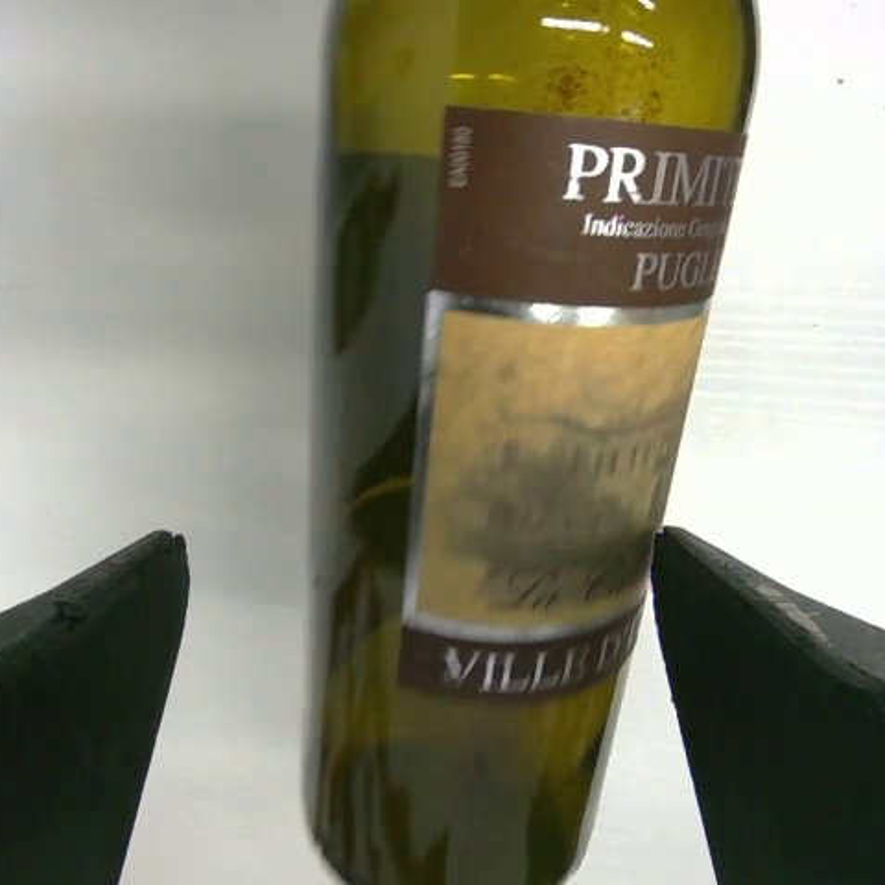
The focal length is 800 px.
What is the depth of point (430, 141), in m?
0.115
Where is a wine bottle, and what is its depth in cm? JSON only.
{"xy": [537, 133], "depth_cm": 11.0}
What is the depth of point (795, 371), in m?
0.262
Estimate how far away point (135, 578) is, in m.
0.121
